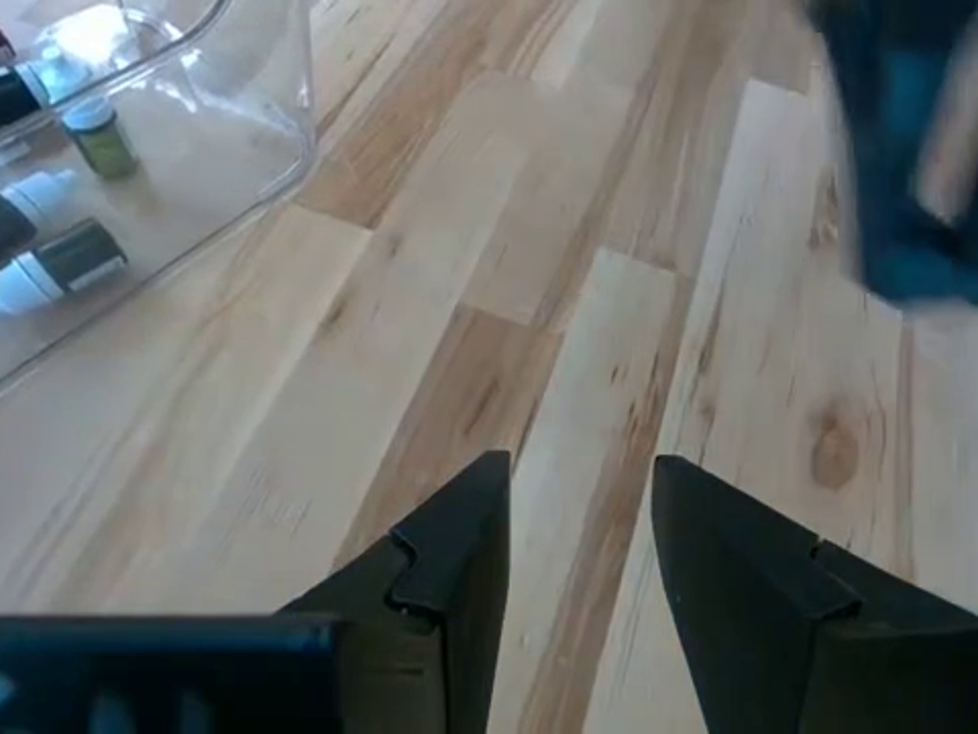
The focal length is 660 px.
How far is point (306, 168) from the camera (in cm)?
28.4
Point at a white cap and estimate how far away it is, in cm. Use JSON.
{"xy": [35, 194], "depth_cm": 25.7}
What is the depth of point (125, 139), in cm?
27.9
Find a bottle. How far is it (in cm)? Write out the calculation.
Pixel: (82, 257)
Opposite edges: (32, 253), (57, 300)
Span in pixels = √((57 − 32)² + (300 − 253)²) = 53 px
Actual span ≈ 2.0 cm
Distance from the camera = focal length × actual span ÷ span in pixels = 660 × 2.0 ÷ 53 = 24.9 cm
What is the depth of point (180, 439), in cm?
22.0
